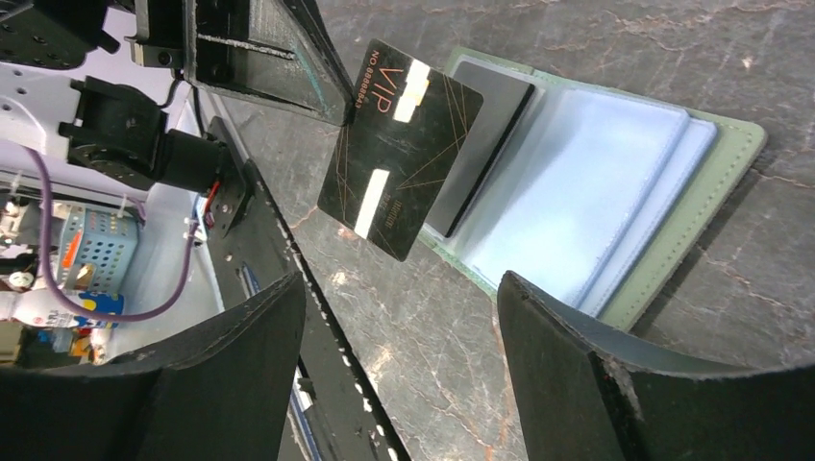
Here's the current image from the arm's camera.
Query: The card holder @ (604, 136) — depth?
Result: 16.1cm
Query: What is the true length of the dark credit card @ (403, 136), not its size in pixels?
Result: 7.7cm
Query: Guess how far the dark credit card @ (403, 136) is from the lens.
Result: 17.2cm
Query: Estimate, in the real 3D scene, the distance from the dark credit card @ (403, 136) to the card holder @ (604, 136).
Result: 7.9cm
